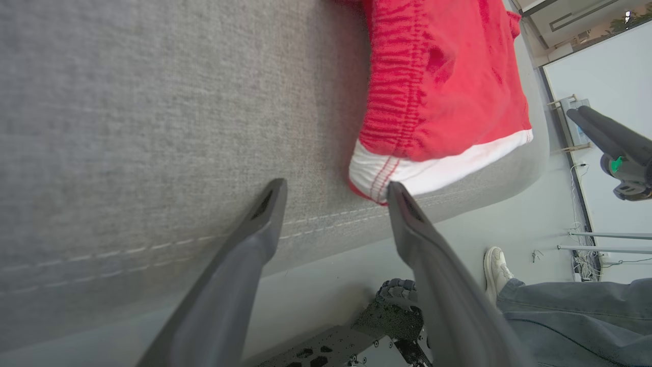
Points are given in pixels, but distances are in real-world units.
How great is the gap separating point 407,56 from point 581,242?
289.5cm

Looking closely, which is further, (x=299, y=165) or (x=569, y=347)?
(x=569, y=347)

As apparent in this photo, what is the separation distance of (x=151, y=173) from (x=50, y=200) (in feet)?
0.07

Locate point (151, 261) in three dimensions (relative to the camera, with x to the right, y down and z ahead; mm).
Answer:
(-52, 25, 72)

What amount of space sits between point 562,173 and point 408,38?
10.587 feet

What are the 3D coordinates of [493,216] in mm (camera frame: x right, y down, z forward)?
(701, 169, 1017)

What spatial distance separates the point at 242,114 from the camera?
0.271 feet

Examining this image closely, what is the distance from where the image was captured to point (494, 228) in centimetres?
100.2

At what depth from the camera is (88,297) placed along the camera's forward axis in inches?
2.56

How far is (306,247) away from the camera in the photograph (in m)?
0.12

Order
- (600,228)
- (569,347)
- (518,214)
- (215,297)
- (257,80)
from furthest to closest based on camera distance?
1. (600,228)
2. (518,214)
3. (569,347)
4. (257,80)
5. (215,297)

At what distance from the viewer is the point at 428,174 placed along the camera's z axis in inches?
4.75

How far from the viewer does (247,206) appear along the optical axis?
0.09 metres

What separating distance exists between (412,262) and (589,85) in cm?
365.6

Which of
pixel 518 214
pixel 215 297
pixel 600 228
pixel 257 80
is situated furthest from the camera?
pixel 600 228

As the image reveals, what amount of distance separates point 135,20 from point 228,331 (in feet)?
0.28

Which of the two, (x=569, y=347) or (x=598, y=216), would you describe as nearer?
(x=569, y=347)

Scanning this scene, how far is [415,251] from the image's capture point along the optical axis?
0.08 metres

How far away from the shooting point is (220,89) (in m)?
0.08

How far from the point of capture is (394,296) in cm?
44.7

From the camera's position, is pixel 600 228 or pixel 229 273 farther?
pixel 600 228

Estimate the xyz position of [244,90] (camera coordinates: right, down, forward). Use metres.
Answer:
(-0.027, -0.028, 0.082)
